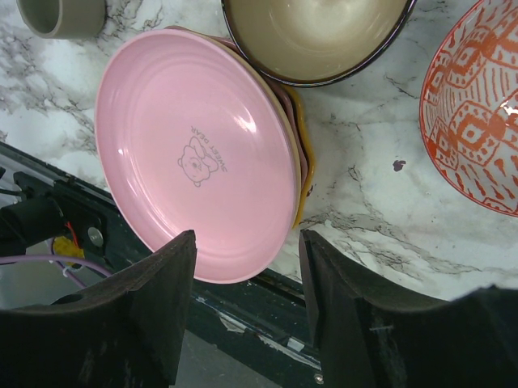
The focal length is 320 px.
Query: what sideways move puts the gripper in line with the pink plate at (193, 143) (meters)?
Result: For the pink plate at (193, 143): 0.049 meters left.
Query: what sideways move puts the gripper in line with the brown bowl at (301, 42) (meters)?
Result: For the brown bowl at (301, 42): 0.034 meters right.
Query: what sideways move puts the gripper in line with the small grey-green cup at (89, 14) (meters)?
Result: For the small grey-green cup at (89, 14): 0.153 meters left.
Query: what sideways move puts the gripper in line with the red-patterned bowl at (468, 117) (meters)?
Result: For the red-patterned bowl at (468, 117): 0.132 meters right.
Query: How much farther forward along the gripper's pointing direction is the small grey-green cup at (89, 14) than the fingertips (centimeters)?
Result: 23.7 centimeters or so.
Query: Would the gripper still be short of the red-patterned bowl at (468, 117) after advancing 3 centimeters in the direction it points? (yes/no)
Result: yes
